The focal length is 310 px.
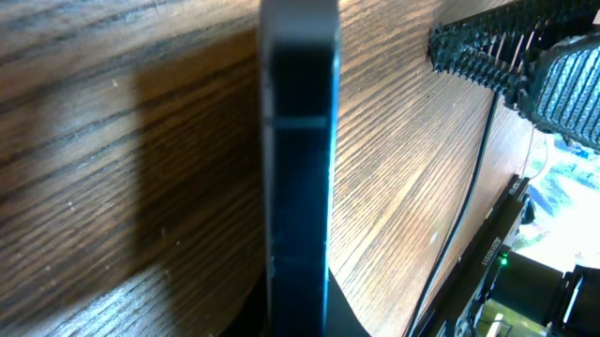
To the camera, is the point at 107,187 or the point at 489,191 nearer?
the point at 107,187

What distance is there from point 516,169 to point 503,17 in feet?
1.18

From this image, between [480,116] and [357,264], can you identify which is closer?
[357,264]

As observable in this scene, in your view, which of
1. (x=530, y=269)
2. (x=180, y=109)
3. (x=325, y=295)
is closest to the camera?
(x=325, y=295)

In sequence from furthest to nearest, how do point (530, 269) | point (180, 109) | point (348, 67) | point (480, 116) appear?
1. point (530, 269)
2. point (480, 116)
3. point (348, 67)
4. point (180, 109)

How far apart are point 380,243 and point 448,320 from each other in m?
0.19

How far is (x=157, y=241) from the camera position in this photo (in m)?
0.09

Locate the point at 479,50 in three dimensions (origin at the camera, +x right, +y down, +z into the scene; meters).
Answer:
(0.089, -0.060, 0.151)

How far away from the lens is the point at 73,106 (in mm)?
64

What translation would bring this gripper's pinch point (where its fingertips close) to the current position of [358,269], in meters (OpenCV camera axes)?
(0.035, 0.025, 0.085)

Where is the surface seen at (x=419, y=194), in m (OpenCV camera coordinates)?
(0.083, 0.017, 0.212)

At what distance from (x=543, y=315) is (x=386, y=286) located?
0.694ft

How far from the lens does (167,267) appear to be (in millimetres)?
91

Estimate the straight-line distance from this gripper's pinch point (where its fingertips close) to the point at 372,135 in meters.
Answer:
0.08

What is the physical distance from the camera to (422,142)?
19.0 centimetres

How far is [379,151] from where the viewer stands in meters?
0.16

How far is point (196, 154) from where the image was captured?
0.285 ft

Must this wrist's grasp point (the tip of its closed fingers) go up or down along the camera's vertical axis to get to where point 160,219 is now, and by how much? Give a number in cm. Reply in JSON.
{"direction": "up", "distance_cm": 2.0}

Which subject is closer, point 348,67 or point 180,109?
point 180,109

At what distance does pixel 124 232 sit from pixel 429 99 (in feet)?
0.55

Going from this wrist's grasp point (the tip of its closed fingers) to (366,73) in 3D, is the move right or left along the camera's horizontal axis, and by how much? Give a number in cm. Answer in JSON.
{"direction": "right", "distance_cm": 2.9}

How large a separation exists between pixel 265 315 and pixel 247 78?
0.06 m

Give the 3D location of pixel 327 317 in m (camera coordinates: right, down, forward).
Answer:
(0.005, 0.030, 0.061)

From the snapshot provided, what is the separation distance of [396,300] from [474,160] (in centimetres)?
14.8

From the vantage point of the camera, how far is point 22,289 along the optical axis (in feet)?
0.22

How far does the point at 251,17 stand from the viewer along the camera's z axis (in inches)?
3.38

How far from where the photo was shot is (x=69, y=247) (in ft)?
0.23
